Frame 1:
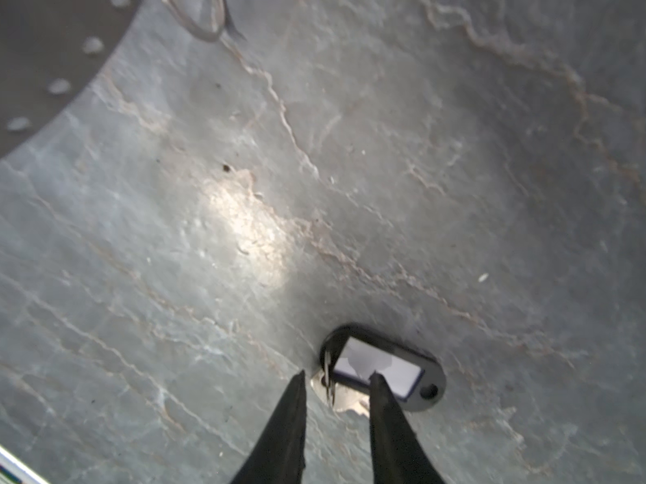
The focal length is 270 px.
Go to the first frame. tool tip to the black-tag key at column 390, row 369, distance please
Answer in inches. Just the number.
0.9
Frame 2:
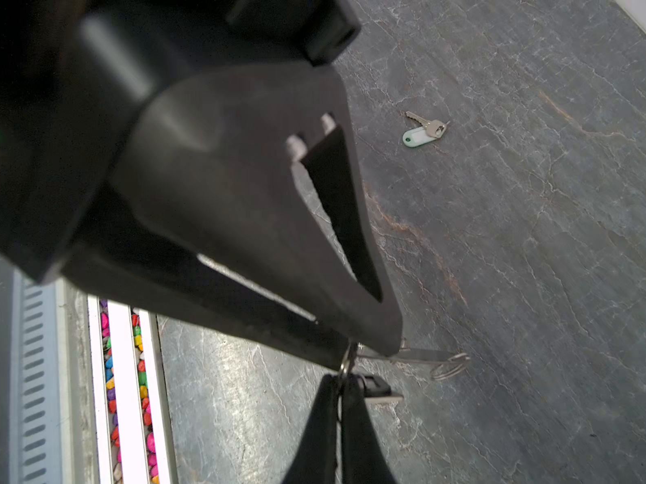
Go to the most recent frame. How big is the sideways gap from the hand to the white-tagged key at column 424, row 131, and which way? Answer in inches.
right: 4.4
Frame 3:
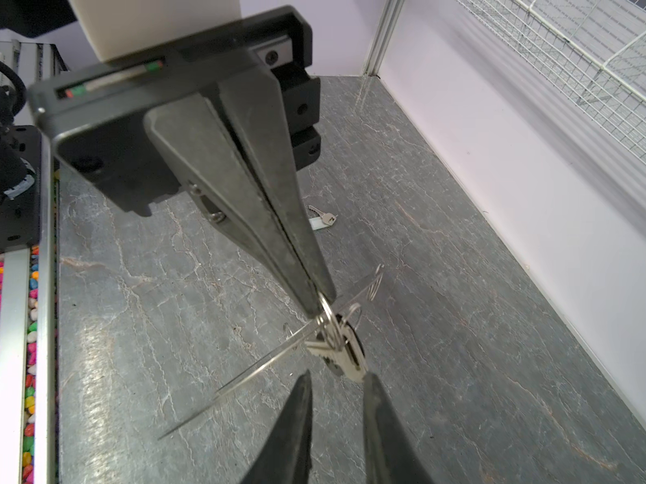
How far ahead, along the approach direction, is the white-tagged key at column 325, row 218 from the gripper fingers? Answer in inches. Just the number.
14.6
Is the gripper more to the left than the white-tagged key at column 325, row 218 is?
nope
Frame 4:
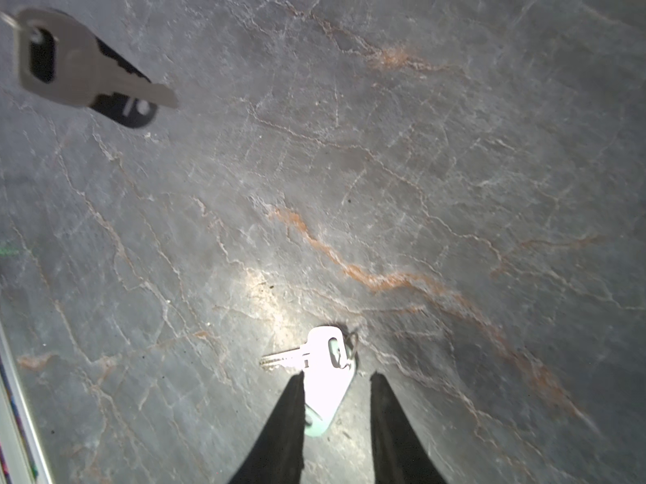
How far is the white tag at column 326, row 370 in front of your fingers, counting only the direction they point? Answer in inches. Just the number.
1.5
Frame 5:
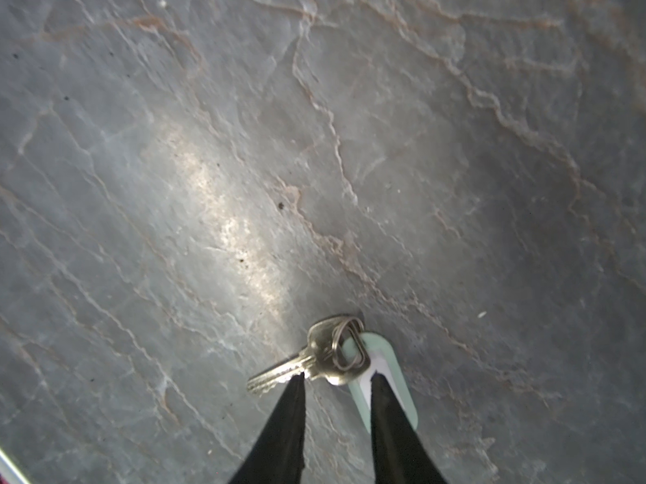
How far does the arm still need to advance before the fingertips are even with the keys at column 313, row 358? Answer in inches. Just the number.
0.6
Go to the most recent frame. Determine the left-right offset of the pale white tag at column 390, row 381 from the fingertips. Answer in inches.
right: 0.9
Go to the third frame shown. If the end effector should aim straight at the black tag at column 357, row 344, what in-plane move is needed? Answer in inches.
right: 0.3; up: 0.3
